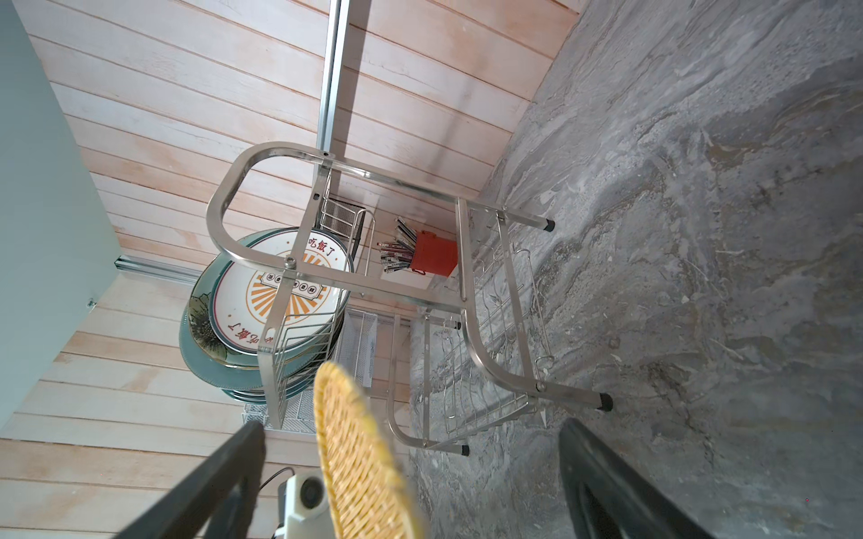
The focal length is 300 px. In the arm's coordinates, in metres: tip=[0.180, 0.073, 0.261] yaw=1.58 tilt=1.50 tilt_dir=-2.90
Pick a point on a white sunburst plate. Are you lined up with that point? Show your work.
White sunburst plate: pixel (244, 294)
Spot straight below the gripper: right of the picture
Offset right in the picture ≈ -0.241 m
Offset up in the picture ≈ 0.237 m
Picture right, in the arm's axes = (cos(yaw), sin(yaw)) = (cos(1.58), sin(1.58)) = (-0.009, 1.000)
Picture up, in the arm's axes = (-sin(yaw), cos(yaw)) = (-1.000, -0.009)
Move = offset right × picture right + offset up × picture up = -0.241 × (-0.009, 1.000) + 0.237 × (-1.000, -0.009) = (-0.235, -0.243) m
Goal = tip + move = (0.180, 0.073) + (-0.235, -0.243) = (-0.055, -0.170) m
Distance to move = √((-0.235)² + (-0.243)²) = 0.338 m
Lined up (within 0.02 m)? 0.338 ≥ 0.02, so no
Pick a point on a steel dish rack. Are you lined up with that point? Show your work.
Steel dish rack: pixel (501, 330)
Spot straight below the gripper: right of the picture
Offset right in the picture ≈ -0.251 m
Offset up in the picture ≈ 0.277 m
Picture right, in the arm's axes = (cos(yaw), sin(yaw)) = (cos(1.58), sin(1.58)) = (-0.009, 1.000)
Picture up, in the arm's axes = (-sin(yaw), cos(yaw)) = (-1.000, -0.009)
Move = offset right × picture right + offset up × picture up = -0.251 × (-0.009, 1.000) + 0.277 × (-1.000, -0.009) = (-0.275, -0.253) m
Goal = tip + move = (0.180, 0.073) + (-0.275, -0.253) = (-0.095, -0.180) m
Distance to move = √((-0.275)² + (-0.253)²) = 0.374 m
Lined up (within 0.02 m)? 0.374 ≥ 0.02, so no
